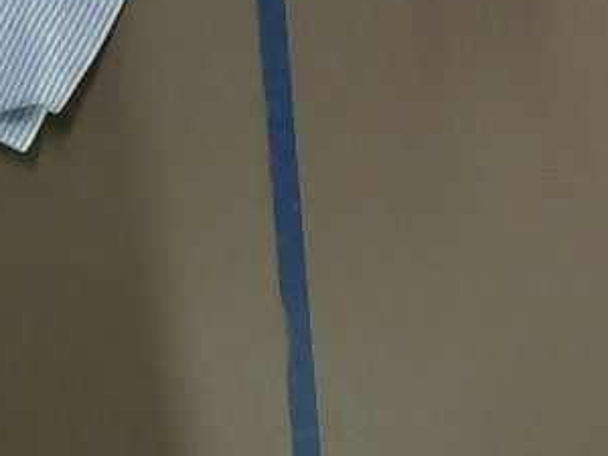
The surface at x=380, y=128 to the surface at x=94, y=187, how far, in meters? ~0.102 m
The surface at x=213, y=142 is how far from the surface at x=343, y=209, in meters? Roughly 0.051 m in a straight line.
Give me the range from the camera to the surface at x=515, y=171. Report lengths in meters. Looks like 0.329 m.
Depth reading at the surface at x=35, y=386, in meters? Estimated at 0.333 m.
